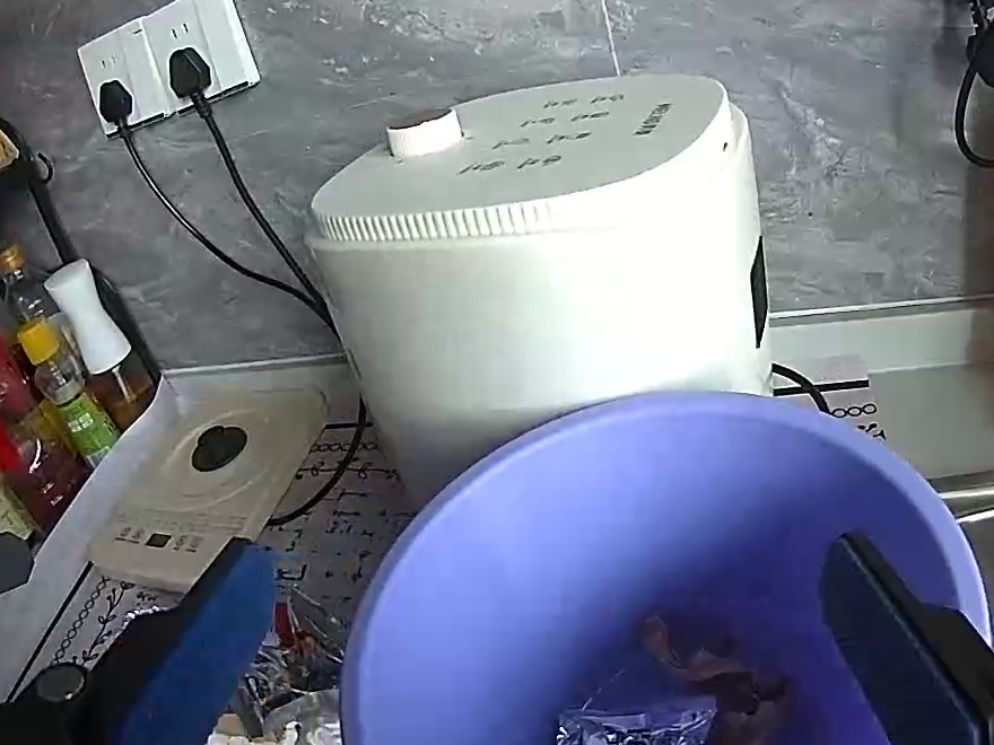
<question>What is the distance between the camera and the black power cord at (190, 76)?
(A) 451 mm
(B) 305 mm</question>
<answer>A</answer>
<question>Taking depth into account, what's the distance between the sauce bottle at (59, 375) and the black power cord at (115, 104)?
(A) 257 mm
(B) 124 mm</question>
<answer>A</answer>
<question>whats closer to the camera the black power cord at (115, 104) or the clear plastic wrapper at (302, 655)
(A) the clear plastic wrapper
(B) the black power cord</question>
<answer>A</answer>
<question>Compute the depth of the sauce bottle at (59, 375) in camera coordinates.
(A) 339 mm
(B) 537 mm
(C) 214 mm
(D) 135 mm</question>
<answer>B</answer>
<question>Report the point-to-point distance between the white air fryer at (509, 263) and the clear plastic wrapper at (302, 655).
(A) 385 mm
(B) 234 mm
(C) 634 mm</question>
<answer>B</answer>
